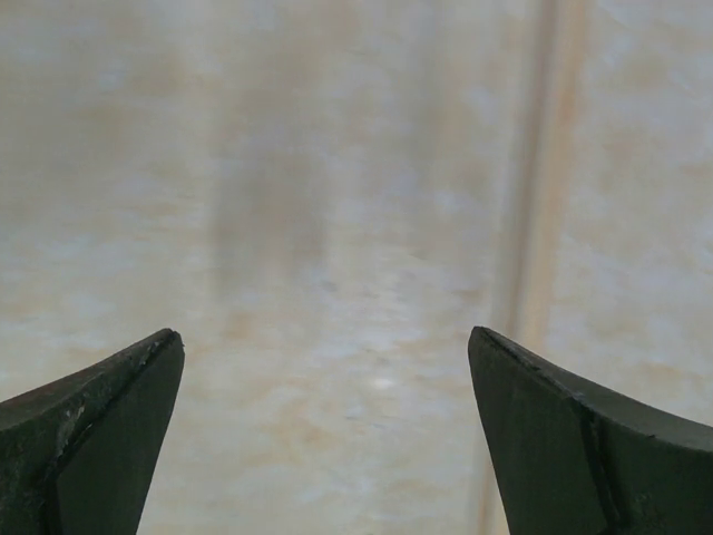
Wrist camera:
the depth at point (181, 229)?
25.8 centimetres

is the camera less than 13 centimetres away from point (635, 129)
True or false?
False

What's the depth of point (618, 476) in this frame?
7.3 centimetres

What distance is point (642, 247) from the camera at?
30.6 centimetres

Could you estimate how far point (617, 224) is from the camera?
30.1 centimetres

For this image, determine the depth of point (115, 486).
10.0 centimetres

